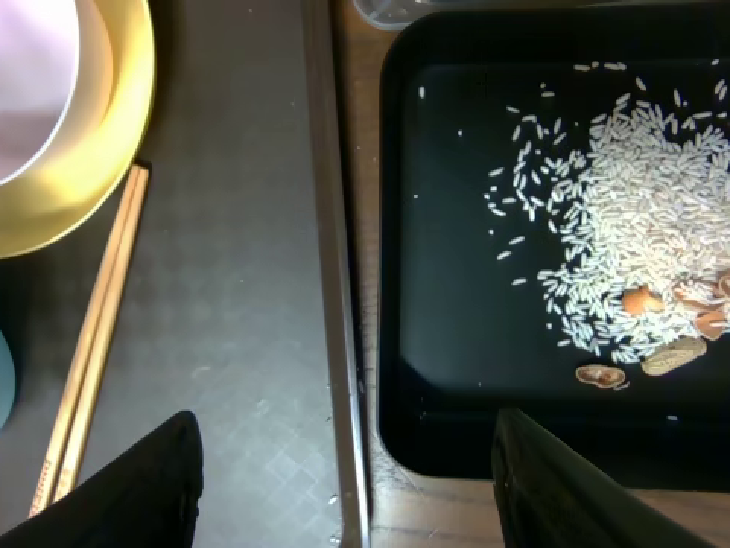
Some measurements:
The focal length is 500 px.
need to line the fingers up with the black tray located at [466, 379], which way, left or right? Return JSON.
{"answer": "right"}
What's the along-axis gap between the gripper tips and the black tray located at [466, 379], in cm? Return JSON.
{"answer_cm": 13}
